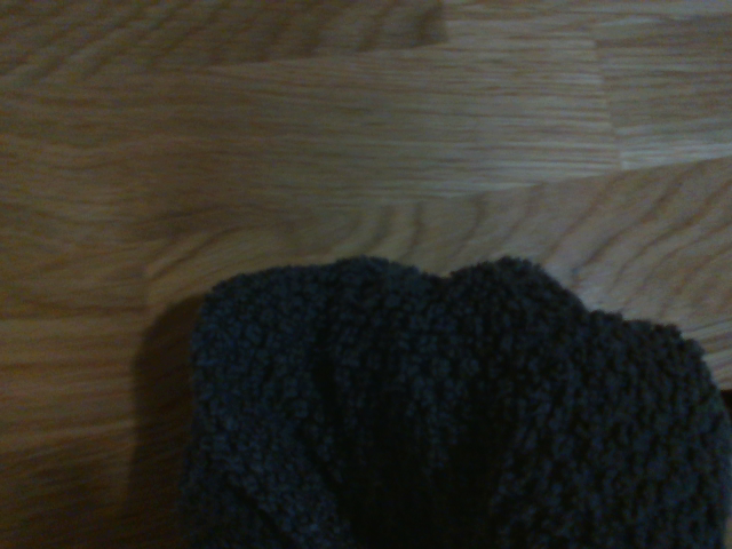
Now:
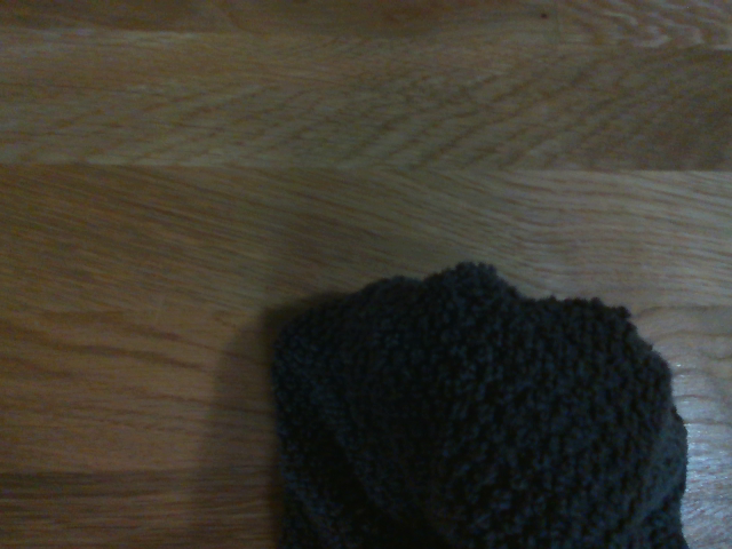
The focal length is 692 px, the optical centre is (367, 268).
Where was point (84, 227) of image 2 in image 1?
out of view
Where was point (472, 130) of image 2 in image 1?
out of view
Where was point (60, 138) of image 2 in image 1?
out of view
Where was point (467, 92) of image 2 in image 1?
out of view
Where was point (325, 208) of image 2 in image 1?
out of view
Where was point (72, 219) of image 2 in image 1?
out of view
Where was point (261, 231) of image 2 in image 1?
out of view
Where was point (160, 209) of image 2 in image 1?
out of view
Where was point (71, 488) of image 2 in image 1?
out of view
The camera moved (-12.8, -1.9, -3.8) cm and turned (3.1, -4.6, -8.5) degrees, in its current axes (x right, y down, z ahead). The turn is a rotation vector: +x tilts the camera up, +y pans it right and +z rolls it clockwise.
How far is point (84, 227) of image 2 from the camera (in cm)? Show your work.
Same point in image 1: out of view, so can't triangulate
Depth: about 21.8 cm
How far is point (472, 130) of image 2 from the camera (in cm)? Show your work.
Same point in image 1: out of view, so can't triangulate
Depth: about 23.7 cm
